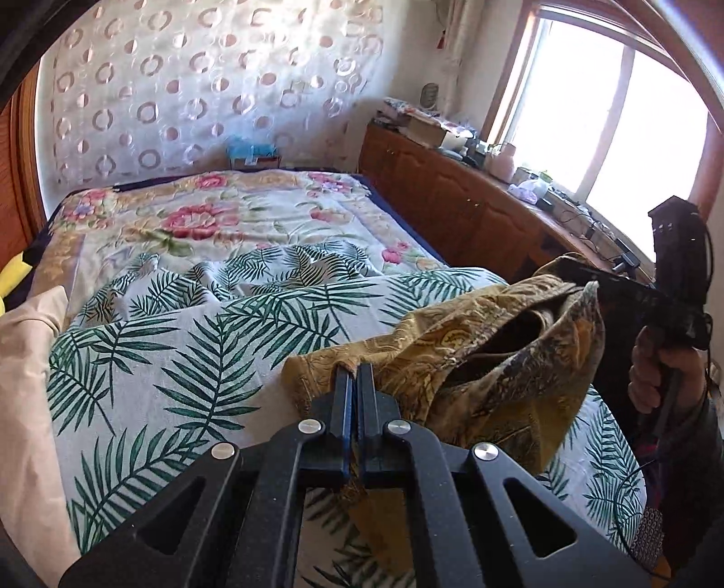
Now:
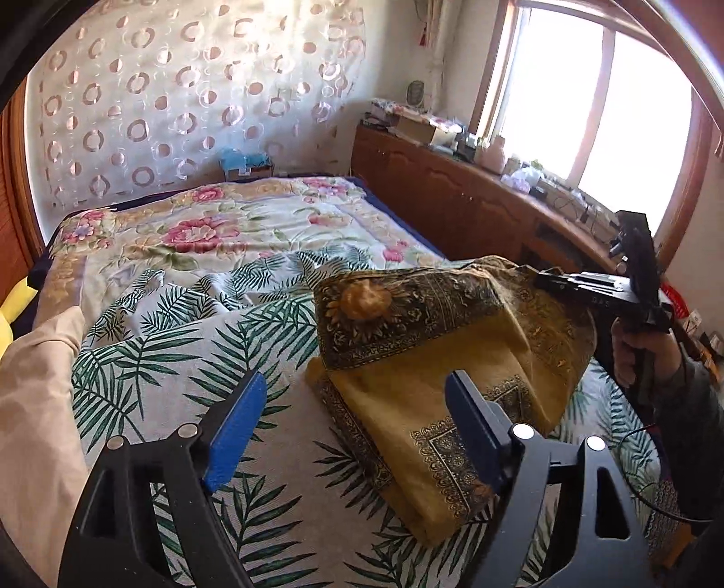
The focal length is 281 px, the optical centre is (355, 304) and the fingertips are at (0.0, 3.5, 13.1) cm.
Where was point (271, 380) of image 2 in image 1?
[243, 378]
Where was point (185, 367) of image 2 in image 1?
[159, 357]
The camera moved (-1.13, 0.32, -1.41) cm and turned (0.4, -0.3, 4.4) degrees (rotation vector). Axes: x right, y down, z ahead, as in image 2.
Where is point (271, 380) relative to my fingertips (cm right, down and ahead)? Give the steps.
Match in image 1: (243, 378)
Lens distortion: too large to triangulate
Depth by eye ≈ 19.5 cm
Right of the camera ≈ -6.2 cm
Down from the camera ≈ 5.6 cm
From the fingertips = (right, down, depth) − fingertips = (-6.2, 5.6, 19.5) − (0.0, 3.5, 13.1) = (-6.2, 2.1, 6.4) cm
If I closed now, would that point be between the fingertips? no
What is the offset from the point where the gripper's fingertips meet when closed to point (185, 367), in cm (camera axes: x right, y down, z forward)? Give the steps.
Match in image 1: (159, 357)
Lens distortion: too large to triangulate
Depth by eye ≈ 18.3 cm
Right of the camera ≈ -13.0 cm
Down from the camera ≈ 4.8 cm
From the fingertips = (right, down, depth) − fingertips = (-13.0, 4.8, 18.3) − (0.0, 3.5, 13.1) = (-13.0, 1.3, 5.2) cm
If I closed now, would that point be between the fingertips? no
